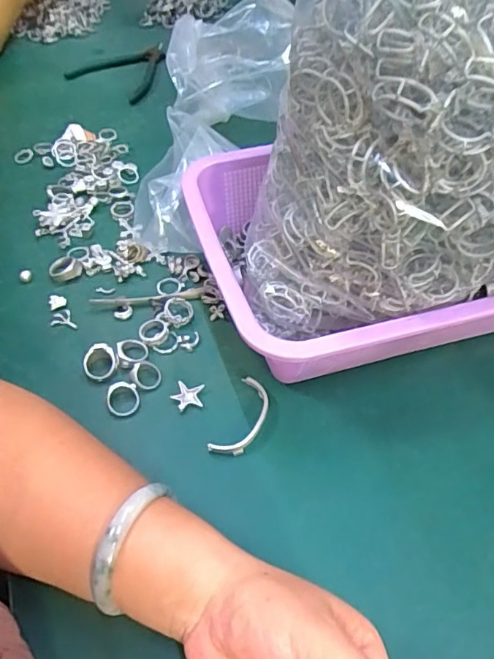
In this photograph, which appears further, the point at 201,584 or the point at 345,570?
the point at 345,570

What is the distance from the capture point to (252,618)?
0.22 metres

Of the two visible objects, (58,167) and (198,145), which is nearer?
(198,145)

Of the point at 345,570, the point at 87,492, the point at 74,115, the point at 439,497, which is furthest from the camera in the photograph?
the point at 74,115

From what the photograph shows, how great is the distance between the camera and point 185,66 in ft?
1.78

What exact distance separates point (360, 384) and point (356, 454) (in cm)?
5.9

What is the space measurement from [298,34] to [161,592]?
29.7cm

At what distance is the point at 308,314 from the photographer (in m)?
0.37

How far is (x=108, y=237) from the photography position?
19.72 inches

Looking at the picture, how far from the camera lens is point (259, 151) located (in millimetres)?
455

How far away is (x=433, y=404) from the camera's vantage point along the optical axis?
39.7cm

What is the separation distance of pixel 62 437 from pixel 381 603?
20.6cm

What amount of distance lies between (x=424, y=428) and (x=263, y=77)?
40.7cm

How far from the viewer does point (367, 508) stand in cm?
34.6

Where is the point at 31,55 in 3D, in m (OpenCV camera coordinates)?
(-0.290, -0.367, 0.716)

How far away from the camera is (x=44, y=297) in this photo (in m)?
0.45

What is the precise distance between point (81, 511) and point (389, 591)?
0.18 meters

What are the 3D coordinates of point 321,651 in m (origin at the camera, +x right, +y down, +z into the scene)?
(0.030, 0.127, 0.210)

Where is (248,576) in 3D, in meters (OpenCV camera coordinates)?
(0.001, 0.113, 0.242)

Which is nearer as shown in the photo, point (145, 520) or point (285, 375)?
point (145, 520)

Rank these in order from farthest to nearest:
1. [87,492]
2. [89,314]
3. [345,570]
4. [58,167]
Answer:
[58,167], [89,314], [345,570], [87,492]

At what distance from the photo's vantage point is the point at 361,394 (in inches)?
15.85

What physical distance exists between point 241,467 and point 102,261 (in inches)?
9.01
